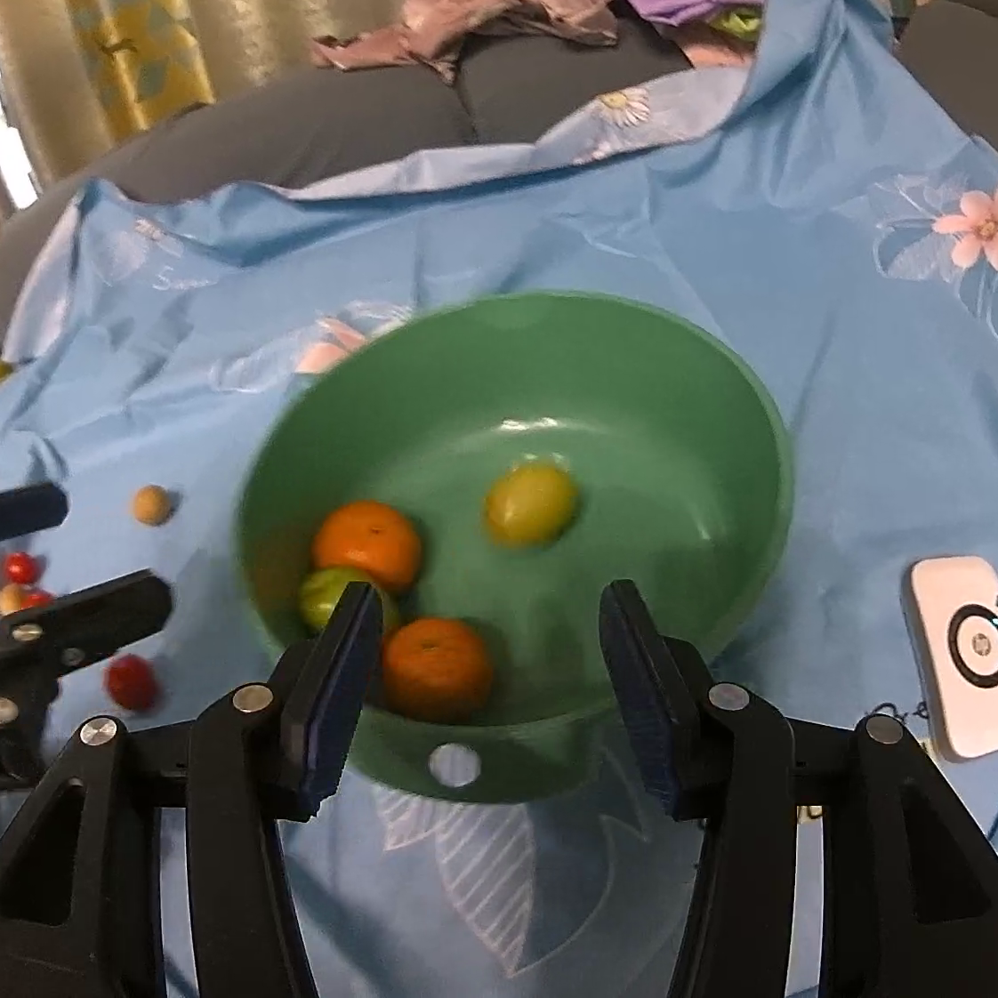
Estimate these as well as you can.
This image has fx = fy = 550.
Q: Which should a helper touch first if told to work through the objects from right to left in this photo, the small tan ball-shaped fruit @ (149,506) or the yellow-green fruit @ (530,502)?
A: the yellow-green fruit
Q: Suppose a robot labels objects in order along a horizontal pass, and the yellow-green fruit @ (530,502) gets a later label than the small tan ball-shaped fruit @ (149,506). Did it start at the left or right?
A: left
Q: Is the strip of image to the left of the green fruit @ (322,590) narrower than the strip to its right?
A: yes
